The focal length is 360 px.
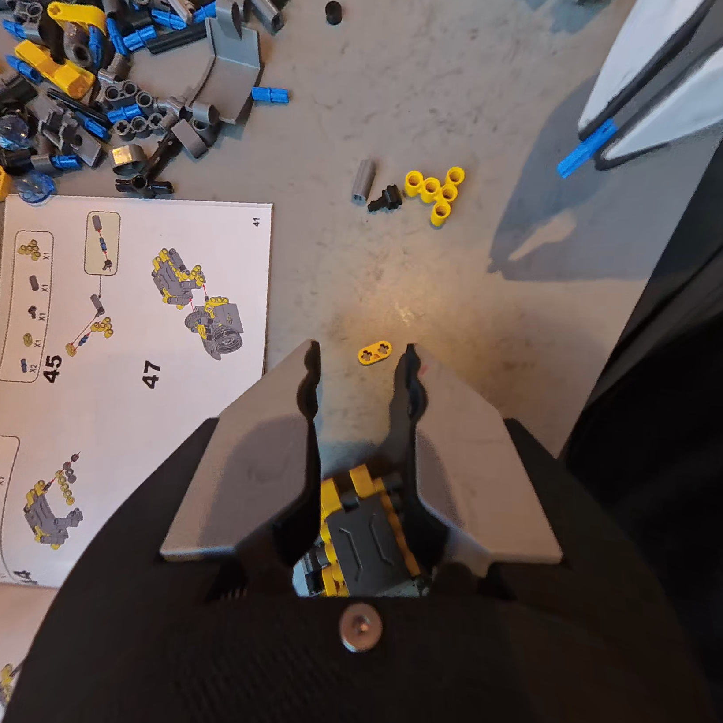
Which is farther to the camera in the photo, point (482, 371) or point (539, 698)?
point (482, 371)

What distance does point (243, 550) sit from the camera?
0.06 meters

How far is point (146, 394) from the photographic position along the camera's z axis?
160 mm

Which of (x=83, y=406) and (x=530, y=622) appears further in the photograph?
(x=83, y=406)

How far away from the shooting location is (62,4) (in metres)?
0.17

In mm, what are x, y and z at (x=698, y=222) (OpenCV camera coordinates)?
(219, -89, 235)

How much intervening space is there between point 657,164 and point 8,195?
0.30 meters

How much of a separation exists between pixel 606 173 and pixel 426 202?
0.08 meters

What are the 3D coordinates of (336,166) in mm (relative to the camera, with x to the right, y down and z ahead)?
(-12, -89, 169)

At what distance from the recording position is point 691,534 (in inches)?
6.01

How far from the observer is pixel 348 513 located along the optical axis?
14.3 cm

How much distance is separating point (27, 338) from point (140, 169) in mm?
93

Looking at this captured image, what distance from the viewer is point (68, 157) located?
0.17 metres

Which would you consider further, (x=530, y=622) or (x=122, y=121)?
(x=122, y=121)

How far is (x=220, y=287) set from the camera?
166mm

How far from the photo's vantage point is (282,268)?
16.7cm

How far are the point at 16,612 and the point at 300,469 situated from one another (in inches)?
6.99

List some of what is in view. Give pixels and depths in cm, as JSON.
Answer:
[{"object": "small yellow two-hole link", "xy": [374, 352], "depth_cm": 15.9}, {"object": "open instruction booklet", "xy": [124, 345], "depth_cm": 16.4}, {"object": "grey tube", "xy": [363, 180], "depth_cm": 16.1}, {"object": "black connector", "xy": [385, 199], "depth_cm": 16.1}]
